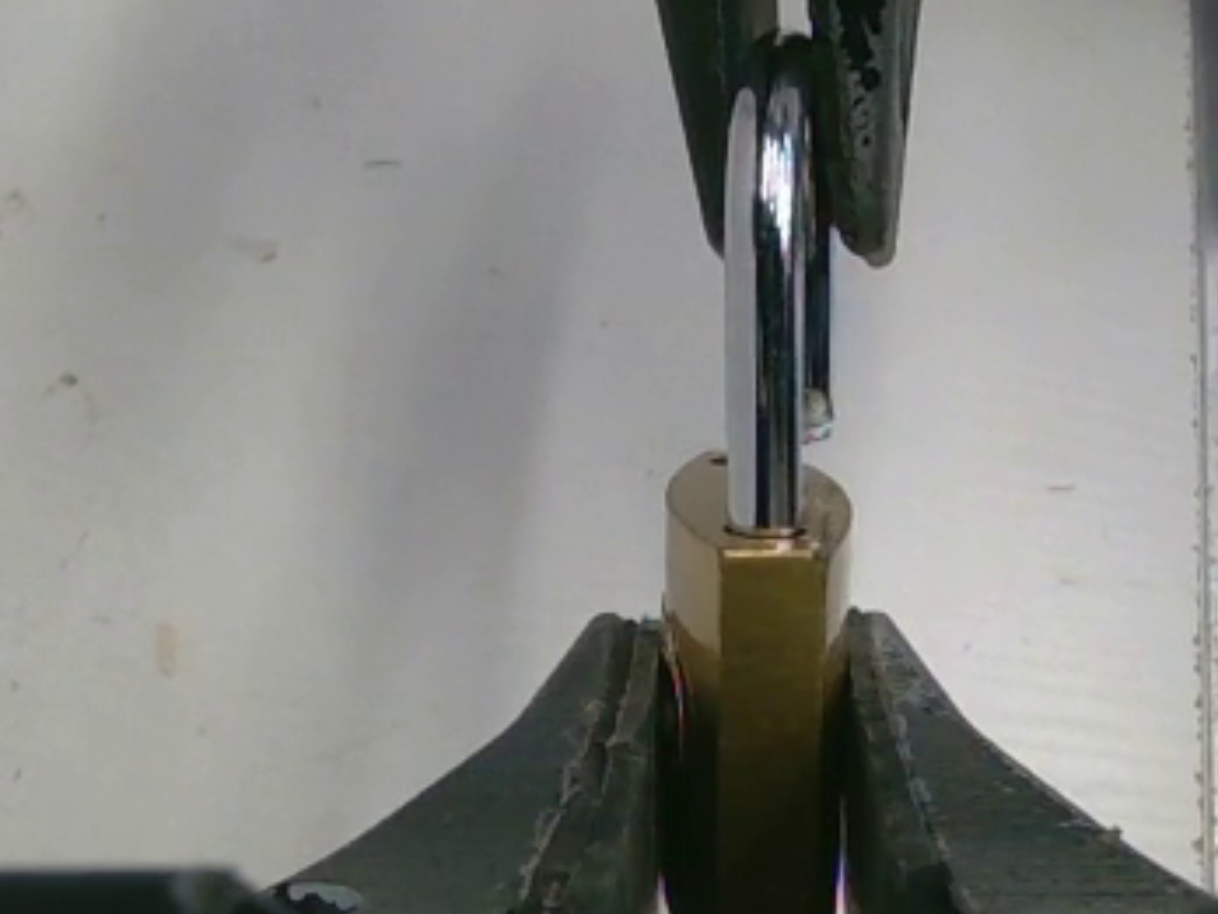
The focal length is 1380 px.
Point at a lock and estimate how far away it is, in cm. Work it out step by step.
Pixel: (761, 523)
Edge pixels: (665, 555), (844, 557)
Size in pixels = √((844 − 665)² + (557 − 555)²) = 179 px
True size ≈ 1.6 cm
Depth = focal length × true size ÷ size in pixels = 1380 × 1.6 ÷ 179 = 12.3 cm
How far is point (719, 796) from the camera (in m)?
0.114
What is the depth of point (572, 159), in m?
0.280
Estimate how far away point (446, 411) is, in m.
0.255
